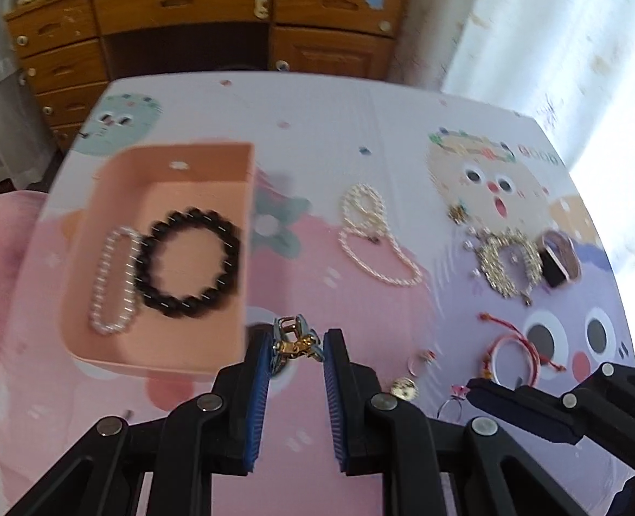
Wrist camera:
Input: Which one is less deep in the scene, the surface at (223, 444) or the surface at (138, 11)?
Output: The surface at (223, 444).
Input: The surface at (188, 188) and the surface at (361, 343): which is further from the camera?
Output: The surface at (188, 188).
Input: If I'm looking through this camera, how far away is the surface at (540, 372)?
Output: Approximately 9.5 inches.
